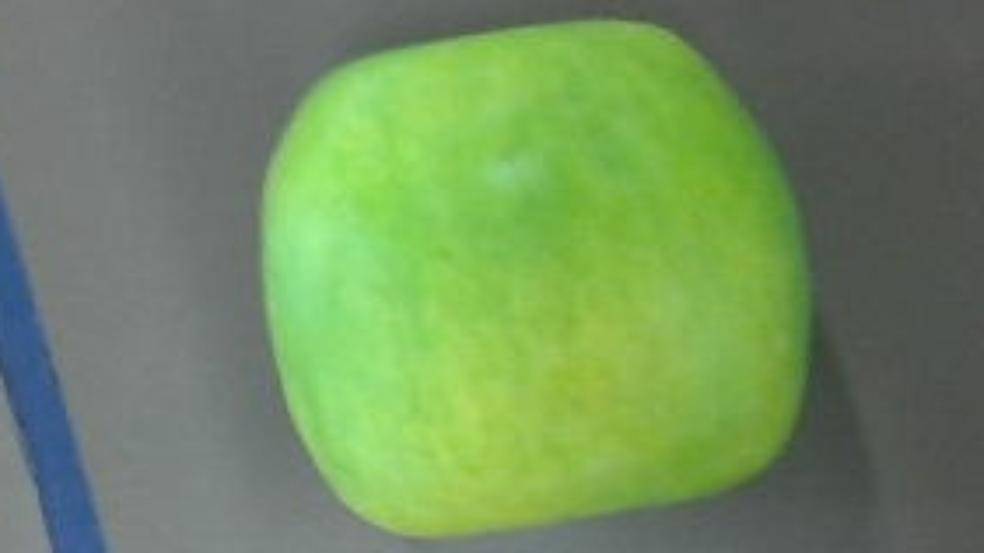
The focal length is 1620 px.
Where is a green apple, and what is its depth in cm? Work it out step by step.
Pixel: (534, 232)
Endpoints: (271, 319), (800, 231)
Size in the image = √((800 - 271)² + (319 - 231)²) = 536 px
True size ≈ 8.1 cm
Distance = focal length · true size / size in the image = 1620 · 8.1 / 536 = 24.5 cm
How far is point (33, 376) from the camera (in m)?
0.281
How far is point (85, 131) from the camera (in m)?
0.276
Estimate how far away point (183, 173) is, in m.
0.275
